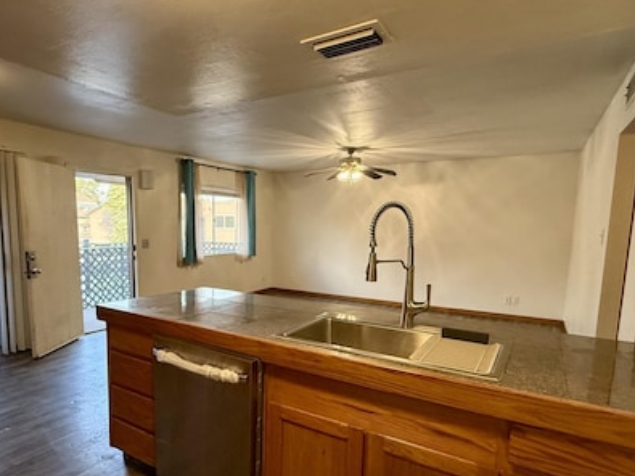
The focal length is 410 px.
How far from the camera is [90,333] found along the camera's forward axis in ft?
14.6

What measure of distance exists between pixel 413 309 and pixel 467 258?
438 cm

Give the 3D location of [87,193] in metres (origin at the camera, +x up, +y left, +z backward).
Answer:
(0.59, 3.15, -5.31)

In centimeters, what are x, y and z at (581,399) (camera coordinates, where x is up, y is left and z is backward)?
(-43, -67, -114)

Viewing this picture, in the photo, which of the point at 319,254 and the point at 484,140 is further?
the point at 319,254

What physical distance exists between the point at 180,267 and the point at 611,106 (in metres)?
4.73

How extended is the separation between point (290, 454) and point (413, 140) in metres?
3.82

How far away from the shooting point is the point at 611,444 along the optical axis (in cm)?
110

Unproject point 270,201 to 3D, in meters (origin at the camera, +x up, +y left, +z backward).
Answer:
(0.61, 0.90, -7.44)

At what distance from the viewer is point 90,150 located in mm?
4378

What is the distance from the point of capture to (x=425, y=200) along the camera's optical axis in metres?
6.22

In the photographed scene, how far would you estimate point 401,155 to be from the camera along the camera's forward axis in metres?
5.58

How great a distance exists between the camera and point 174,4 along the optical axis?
4.51ft

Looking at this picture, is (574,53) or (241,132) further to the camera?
(241,132)

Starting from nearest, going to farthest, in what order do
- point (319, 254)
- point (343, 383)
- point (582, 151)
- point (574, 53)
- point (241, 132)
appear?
point (343, 383) → point (574, 53) → point (241, 132) → point (582, 151) → point (319, 254)

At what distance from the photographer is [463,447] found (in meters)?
1.26

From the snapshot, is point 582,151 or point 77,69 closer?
point 77,69

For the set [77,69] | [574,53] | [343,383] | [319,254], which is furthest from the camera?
[319,254]

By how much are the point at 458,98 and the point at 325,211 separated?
12.9 ft

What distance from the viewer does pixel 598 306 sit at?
2.81 metres

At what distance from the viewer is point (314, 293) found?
716cm

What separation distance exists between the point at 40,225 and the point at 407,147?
4.00m

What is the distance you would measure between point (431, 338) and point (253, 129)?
3003 millimetres
